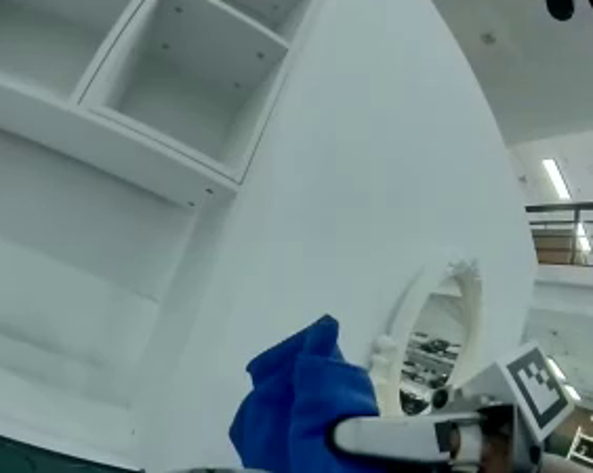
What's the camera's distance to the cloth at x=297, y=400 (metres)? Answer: 0.187 m
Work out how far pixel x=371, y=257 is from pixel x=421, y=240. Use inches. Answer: 10.0 in
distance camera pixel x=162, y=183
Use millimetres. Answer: 604 mm
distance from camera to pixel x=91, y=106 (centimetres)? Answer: 41.3 cm
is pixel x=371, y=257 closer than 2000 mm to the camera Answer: yes
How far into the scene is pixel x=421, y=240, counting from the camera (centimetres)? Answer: 116.1 cm
